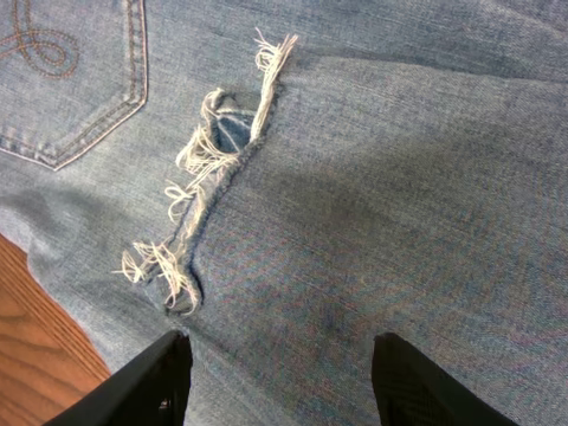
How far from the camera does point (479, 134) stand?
15.4 cm

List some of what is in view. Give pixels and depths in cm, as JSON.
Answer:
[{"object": "frayed hem", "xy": [202, 178], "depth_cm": 18.7}, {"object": "stitched pocket", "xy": [37, 71], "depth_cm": 21.7}]

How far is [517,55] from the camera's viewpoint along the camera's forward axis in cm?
14.9

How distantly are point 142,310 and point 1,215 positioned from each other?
101mm

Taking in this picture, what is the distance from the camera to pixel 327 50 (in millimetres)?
173

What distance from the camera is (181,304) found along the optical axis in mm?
176

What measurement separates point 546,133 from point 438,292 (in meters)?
0.07

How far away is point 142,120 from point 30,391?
7.05 inches

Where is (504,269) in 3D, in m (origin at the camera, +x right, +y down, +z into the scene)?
(0.086, 0.022, 0.150)

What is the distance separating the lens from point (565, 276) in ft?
0.47

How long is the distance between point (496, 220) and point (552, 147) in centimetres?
3.4

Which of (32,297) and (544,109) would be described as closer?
(544,109)

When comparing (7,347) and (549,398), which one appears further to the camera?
(7,347)

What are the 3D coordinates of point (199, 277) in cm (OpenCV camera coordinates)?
(-3.9, 3.0, 17.6)

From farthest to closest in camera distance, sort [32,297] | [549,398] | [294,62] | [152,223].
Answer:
1. [32,297]
2. [152,223]
3. [294,62]
4. [549,398]

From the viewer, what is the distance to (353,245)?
16.4cm

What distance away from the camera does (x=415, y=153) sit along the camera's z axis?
0.16 meters

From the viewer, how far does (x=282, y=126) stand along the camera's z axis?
17.9cm
